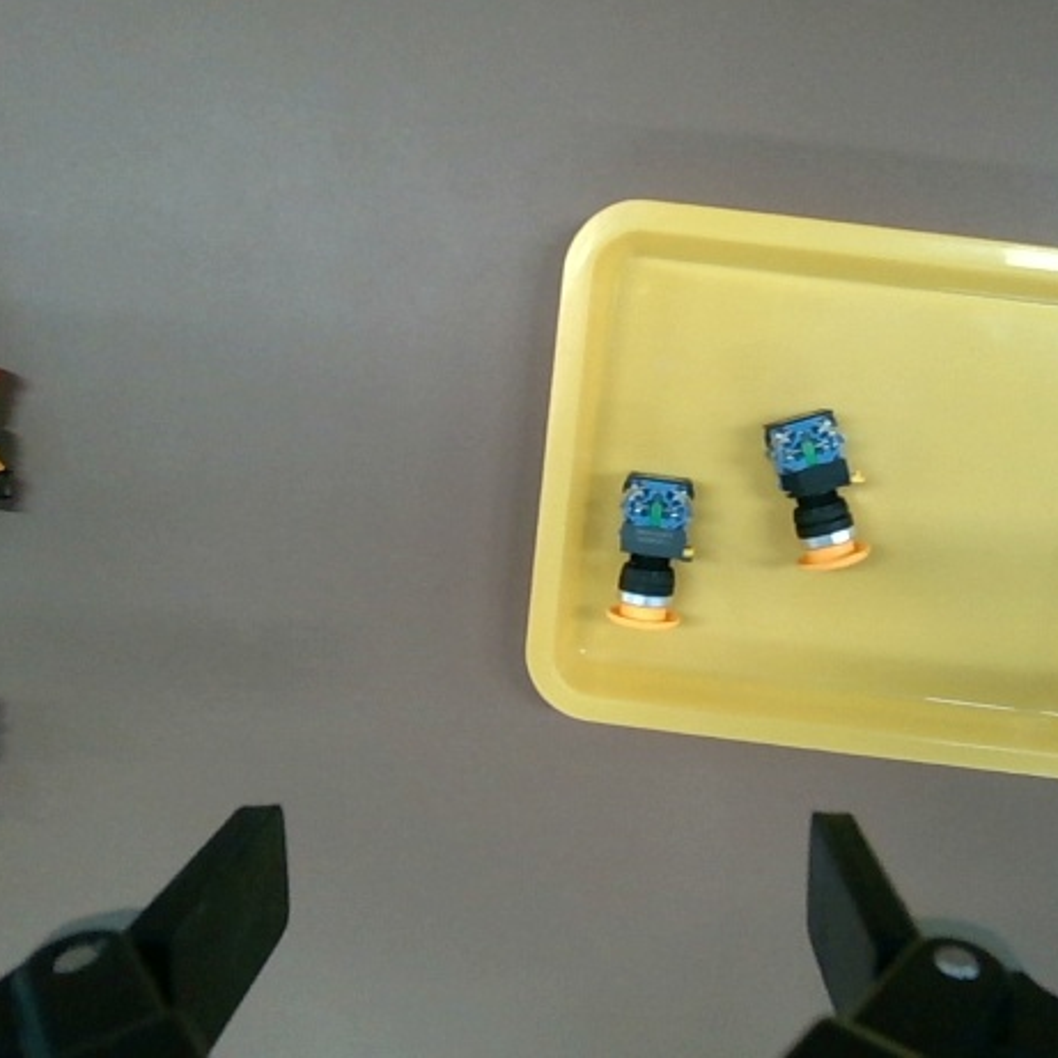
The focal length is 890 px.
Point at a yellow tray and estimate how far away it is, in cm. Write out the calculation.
Pixel: (1036, 402)
Endpoints: (856, 751), (918, 234)
Size in pixels = sqrt((918 - 856)**2 + (751 - 234)**2) = 521 px
Physical size ~ 26.5 cm
Depth = focal length * physical size / size in pixels = 890 * 26.5 / 521 = 45.3 cm
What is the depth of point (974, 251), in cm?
42.3
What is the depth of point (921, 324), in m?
0.452
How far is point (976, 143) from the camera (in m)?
0.435
